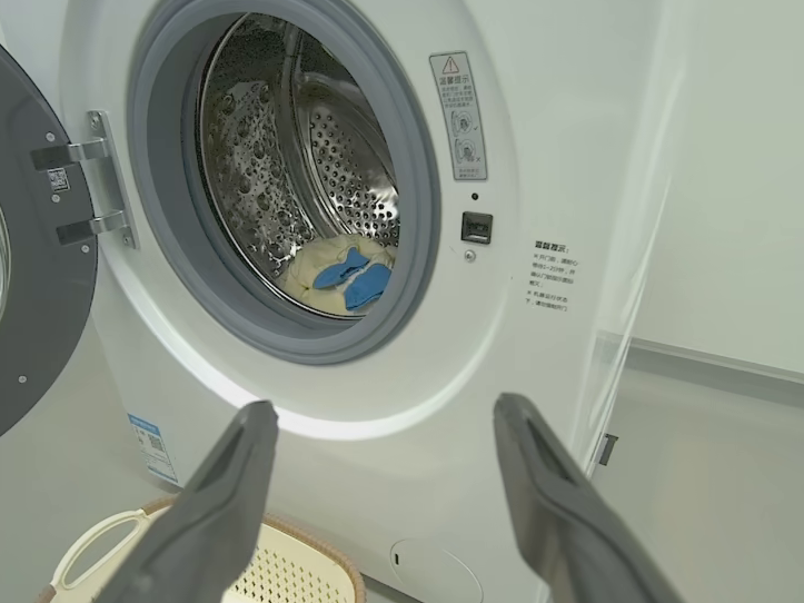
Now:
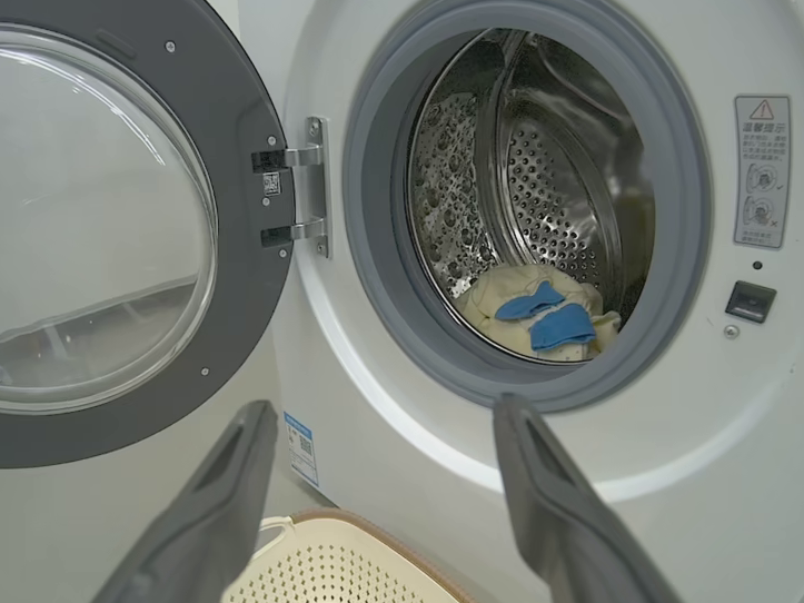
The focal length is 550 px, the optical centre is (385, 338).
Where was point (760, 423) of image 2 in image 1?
[501, 326]
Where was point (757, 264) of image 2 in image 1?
[474, 195]
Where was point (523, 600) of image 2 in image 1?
[373, 535]
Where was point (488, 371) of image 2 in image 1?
[308, 333]
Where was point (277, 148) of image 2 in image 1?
[57, 144]
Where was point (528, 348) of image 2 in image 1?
[343, 309]
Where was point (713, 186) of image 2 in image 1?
[430, 134]
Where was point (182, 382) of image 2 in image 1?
out of view
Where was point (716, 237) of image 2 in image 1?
[442, 178]
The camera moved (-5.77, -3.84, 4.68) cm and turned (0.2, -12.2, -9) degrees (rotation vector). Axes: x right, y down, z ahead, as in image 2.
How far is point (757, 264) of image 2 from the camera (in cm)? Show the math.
Same point in image 1: (474, 195)
Lens distortion: small
With the camera's turn undone = (474, 195) rotated by (-0.2, 12.2, 9) degrees = (623, 214)
Disparity in x = 623 − 757 = -134 px
Pixels from centre = 623 − 385 = 238 px
Depth = (focal length × move right − pixels from centre × move ahead) / disparity = (550 × (-5.77) − 238 × 4.68) / (-134) = (-3173.5 − 1113.84) / (-134) = -4287.34 / (-134) = 32.0 cm
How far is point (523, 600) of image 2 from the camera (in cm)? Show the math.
Same point in image 1: (373, 535)
Lens distortion: small
With the camera's turn undone = (373, 535) rotated by (-0.2, 12.2, 9) degrees = (459, 544)
Disparity in x = 459 − 523 = -64 px
Pixels from centre = 459 − 385 = 74 px
Depth = (focal length × move right − pixels from centre × move ahead) / disparity = (550 × (-5.77) − 74 × 4.68) / (-64) = (-3173.5 − 346.32) / (-64) = -3519.82 / (-64) = 55.0 cm
